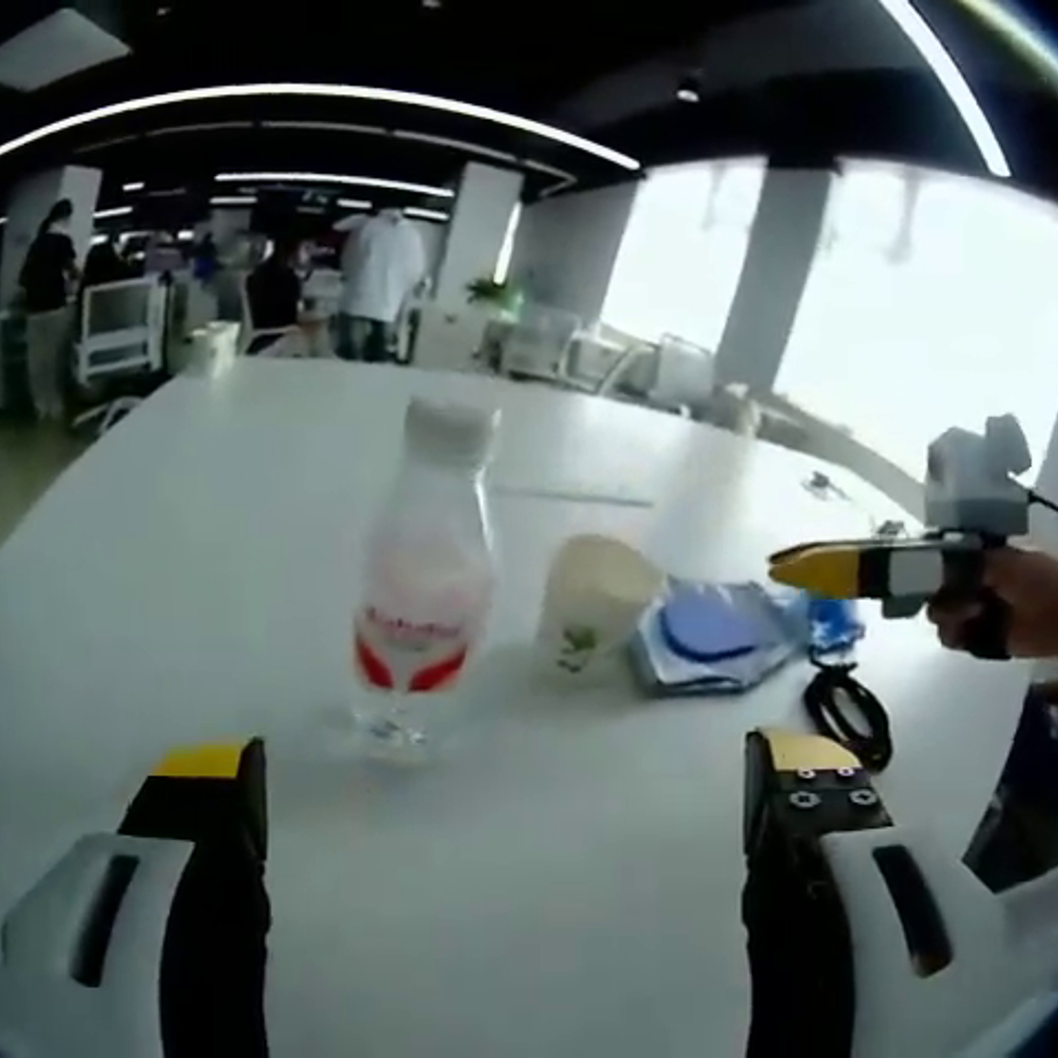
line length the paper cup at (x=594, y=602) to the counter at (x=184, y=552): 30.5cm.
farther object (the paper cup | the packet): The packet.
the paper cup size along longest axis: 9.3cm.
